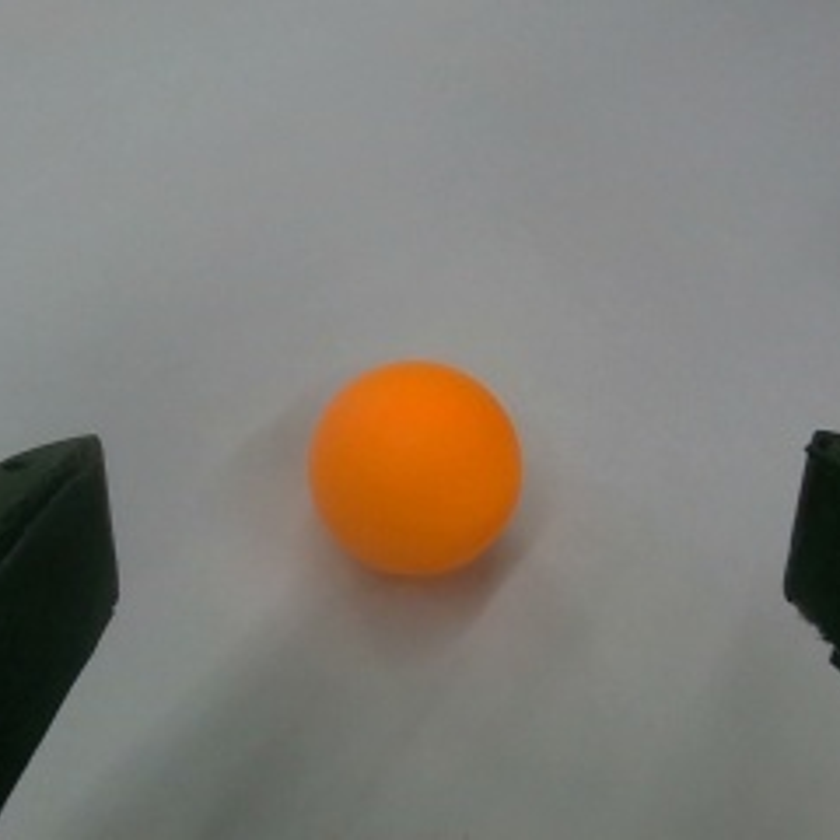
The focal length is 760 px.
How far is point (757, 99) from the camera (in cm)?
28.8
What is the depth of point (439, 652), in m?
0.145
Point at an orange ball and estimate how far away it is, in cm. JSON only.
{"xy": [414, 456], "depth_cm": 12.8}
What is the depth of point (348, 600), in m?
0.149
